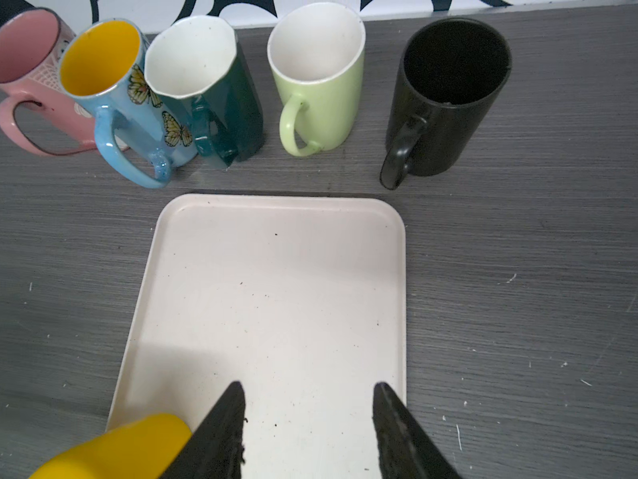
If the black mug at (455, 67) should be pushed away from the butterfly mug at (101, 75), do the fingers go on its left or right side in the camera image?
A. right B. left
=> B. left
After a horizontal flip of the picture, would the black mug at (455, 67) sit further to the right or left than the butterfly mug at (101, 75)?
A. right B. left
=> B. left
If you swept your gaze across the photo from one side edge to the other, which edge, right or left, should you start from to reach the red-lined mug at (27, 45) as late as possible?
A. left B. right
=> B. right
